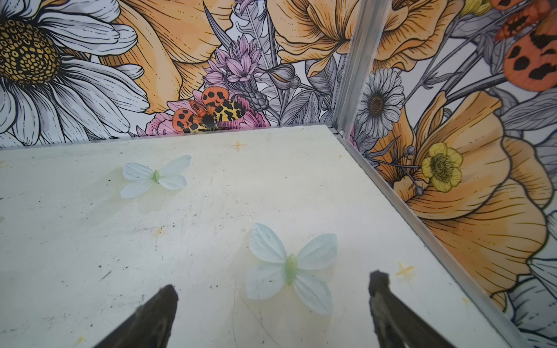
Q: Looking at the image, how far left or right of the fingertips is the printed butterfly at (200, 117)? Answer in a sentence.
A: The sideways correction needed to align the end effector with the printed butterfly at (200, 117) is 6.0 inches left.
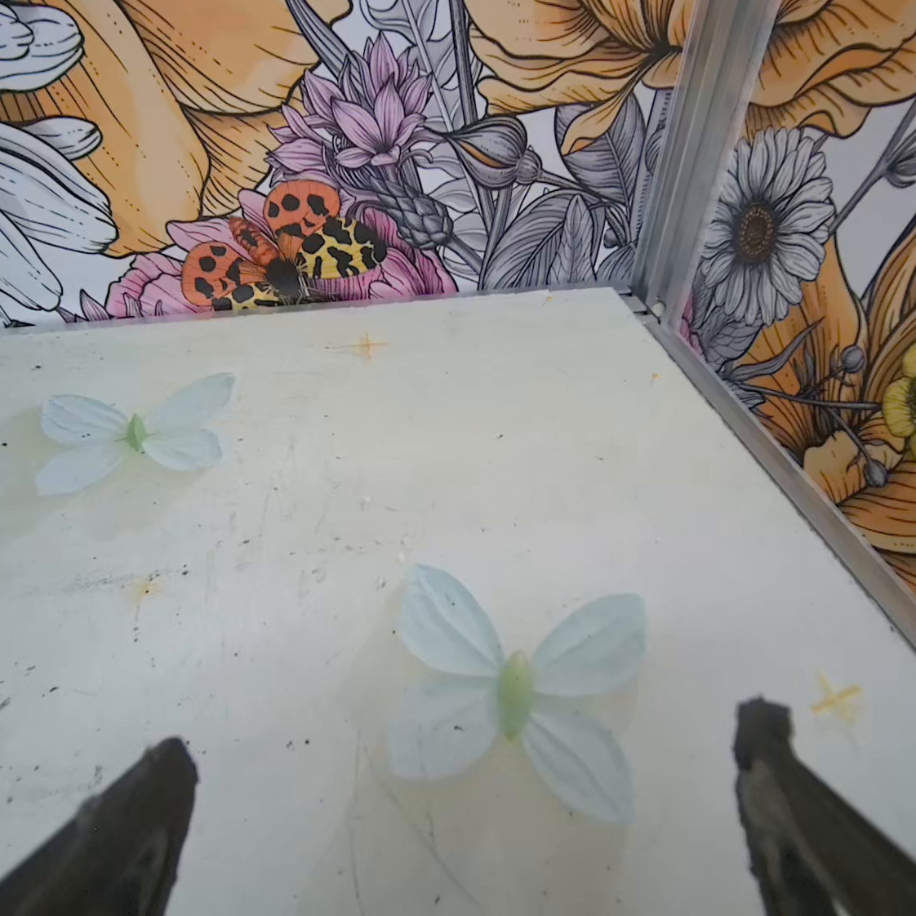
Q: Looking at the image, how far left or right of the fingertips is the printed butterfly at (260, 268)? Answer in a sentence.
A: The sideways correction needed to align the end effector with the printed butterfly at (260, 268) is 6.0 inches left.
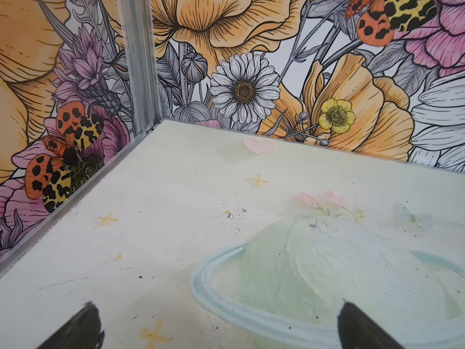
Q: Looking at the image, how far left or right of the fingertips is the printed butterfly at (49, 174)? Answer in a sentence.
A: The sideways correction needed to align the end effector with the printed butterfly at (49, 174) is 8.8 inches left.
